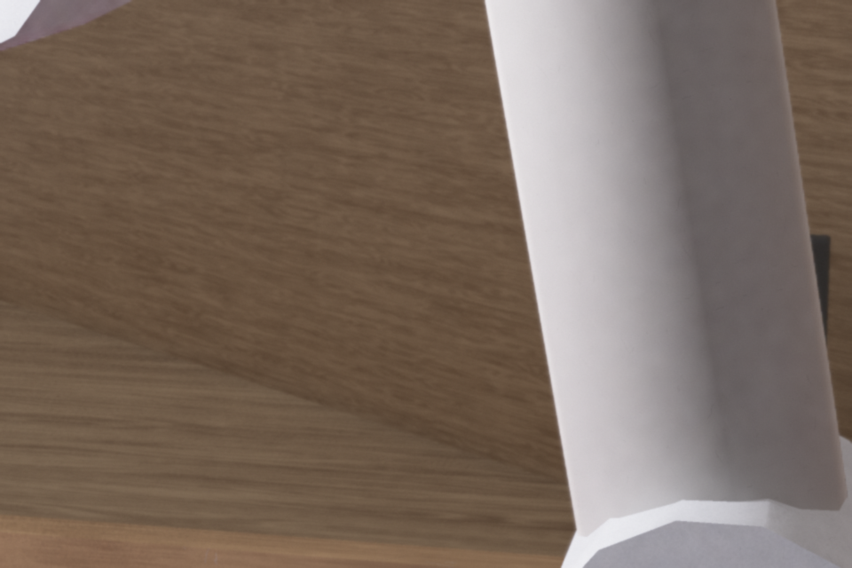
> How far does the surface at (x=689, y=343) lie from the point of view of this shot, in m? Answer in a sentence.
The z-distance from the camera to the surface at (x=689, y=343) is 0.574 m.
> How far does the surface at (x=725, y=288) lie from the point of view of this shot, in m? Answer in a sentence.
The z-distance from the camera to the surface at (x=725, y=288) is 0.572 m.
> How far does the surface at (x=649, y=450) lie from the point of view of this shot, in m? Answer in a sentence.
The z-distance from the camera to the surface at (x=649, y=450) is 0.584 m.
